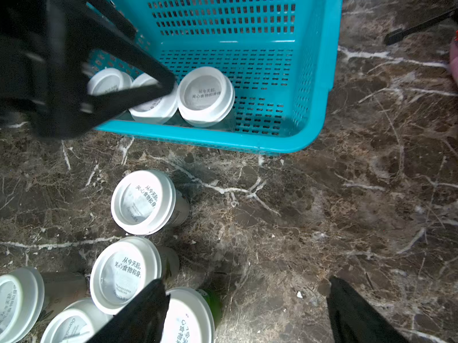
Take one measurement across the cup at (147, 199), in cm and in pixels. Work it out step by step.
Physical span ≈ 6.8 cm
Opposite edges: (138, 170), (157, 230)
Apparent span = √((157 - 138)² + (230 - 170)²) = 63 px
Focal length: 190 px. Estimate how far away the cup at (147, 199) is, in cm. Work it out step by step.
Distance from the camera = focal length × physical span / apparent span = 190 × 6.8 / 63 = 20.5 cm
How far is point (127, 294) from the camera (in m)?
0.197
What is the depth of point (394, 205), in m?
0.233
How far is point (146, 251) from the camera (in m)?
0.201
